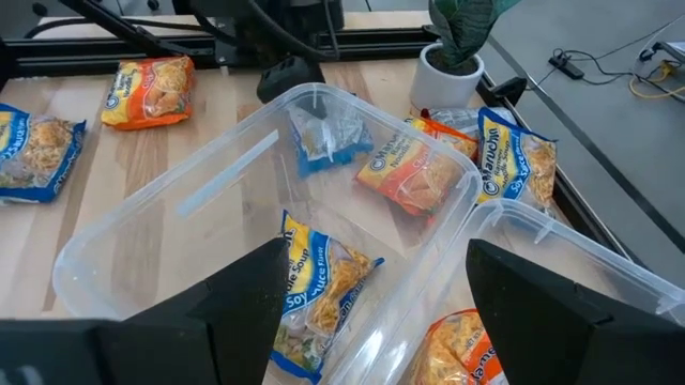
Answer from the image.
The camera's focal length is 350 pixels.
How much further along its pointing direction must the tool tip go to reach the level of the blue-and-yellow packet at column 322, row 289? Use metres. 0.144
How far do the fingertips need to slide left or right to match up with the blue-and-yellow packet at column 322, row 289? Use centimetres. 3.1 to the left
